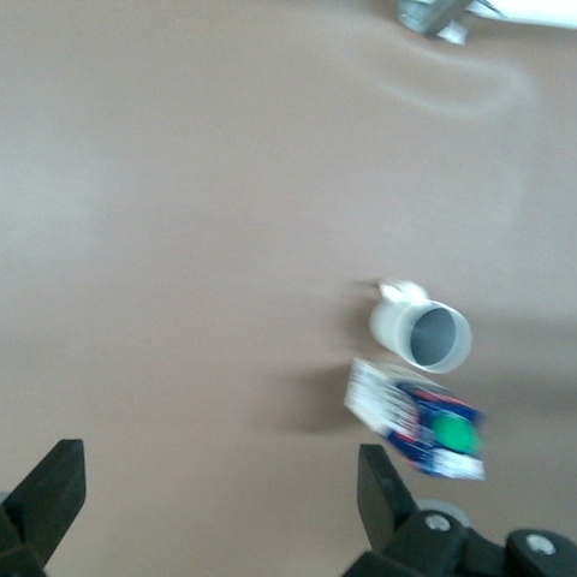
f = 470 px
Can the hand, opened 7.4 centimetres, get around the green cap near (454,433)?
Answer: yes
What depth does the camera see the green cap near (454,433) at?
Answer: 45.7 centimetres
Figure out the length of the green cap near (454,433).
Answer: 5.2 centimetres
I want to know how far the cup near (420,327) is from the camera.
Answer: 64.3 centimetres
